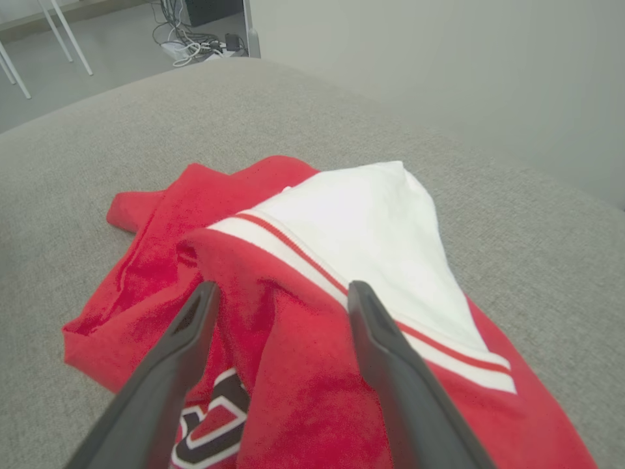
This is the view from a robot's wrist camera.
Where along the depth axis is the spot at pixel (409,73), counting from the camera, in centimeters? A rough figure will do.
66 cm

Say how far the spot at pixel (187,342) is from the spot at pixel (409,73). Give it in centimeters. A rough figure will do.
71 cm

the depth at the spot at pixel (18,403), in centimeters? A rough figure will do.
13 cm

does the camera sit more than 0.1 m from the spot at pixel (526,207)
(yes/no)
yes

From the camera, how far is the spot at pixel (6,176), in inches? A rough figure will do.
10 in

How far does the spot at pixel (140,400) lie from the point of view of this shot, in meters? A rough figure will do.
0.06 m

